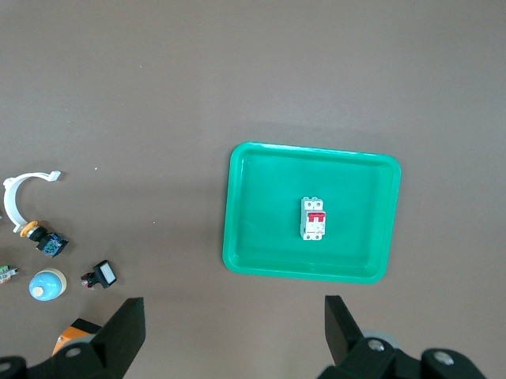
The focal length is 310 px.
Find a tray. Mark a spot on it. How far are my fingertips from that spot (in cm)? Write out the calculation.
Where the fingertips would meet: pixel (234, 301), depth ≈ 16.4 cm
Tray: pixel (261, 253), depth ≈ 63.8 cm
Forward = object depth - fingertip depth = 63.8 - 16.4 = 47.4 cm
Right of the fingertips ≈ 2.4 cm
Down from the fingertips ≈ 7.0 cm
Total distance = √(forward² + right² + down²) = √(47.4² + 2.4² + 7.0²) = 48.0 cm
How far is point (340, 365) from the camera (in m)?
0.089
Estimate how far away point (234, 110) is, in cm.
59.9
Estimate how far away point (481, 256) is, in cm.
63.7
